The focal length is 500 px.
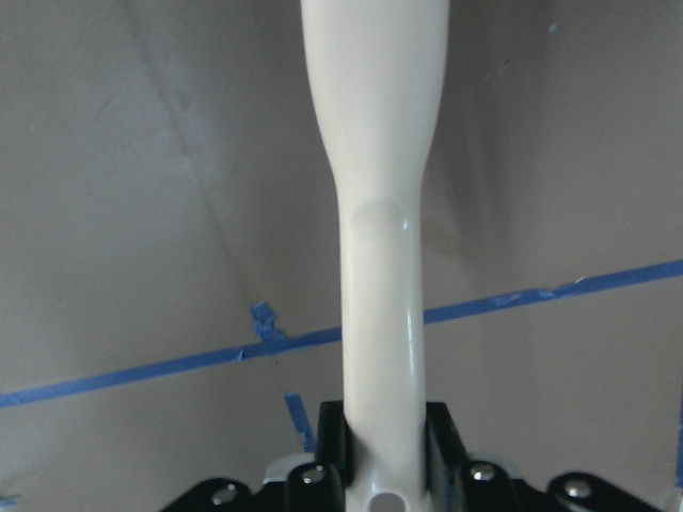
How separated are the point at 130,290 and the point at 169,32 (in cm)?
13.9

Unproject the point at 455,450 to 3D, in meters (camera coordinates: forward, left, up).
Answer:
(0.127, -0.027, -0.049)

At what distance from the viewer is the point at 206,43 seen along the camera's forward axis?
0.731ft

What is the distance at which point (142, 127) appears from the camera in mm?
240

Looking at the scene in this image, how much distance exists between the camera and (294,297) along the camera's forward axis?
0.925ft

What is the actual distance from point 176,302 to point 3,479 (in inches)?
8.04

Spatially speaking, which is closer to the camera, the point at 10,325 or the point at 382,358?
the point at 382,358

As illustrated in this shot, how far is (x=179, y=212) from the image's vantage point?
0.260 meters

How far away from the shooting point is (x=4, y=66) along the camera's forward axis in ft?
0.745

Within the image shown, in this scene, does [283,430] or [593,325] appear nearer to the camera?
[593,325]

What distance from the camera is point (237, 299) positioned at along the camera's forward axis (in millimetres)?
283

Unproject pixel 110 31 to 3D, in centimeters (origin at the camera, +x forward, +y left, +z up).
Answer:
(22.1, 10.6, 10.0)

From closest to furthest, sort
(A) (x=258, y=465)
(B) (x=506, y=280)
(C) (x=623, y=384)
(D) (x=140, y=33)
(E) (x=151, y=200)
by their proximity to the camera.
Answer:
(D) (x=140, y=33) → (E) (x=151, y=200) → (B) (x=506, y=280) → (C) (x=623, y=384) → (A) (x=258, y=465)

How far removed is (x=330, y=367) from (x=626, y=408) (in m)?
0.193

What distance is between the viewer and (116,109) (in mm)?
236

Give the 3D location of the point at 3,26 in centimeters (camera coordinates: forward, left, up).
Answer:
(21.9, 15.3, 10.2)

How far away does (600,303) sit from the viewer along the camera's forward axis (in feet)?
0.934

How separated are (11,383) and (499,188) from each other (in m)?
0.314

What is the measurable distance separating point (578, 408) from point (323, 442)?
0.814 ft

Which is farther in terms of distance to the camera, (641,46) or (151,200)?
(151,200)

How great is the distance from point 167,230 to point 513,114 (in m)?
0.185

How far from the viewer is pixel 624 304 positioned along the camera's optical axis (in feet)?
0.936

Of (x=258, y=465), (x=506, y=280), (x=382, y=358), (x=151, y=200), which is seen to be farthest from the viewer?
(x=258, y=465)
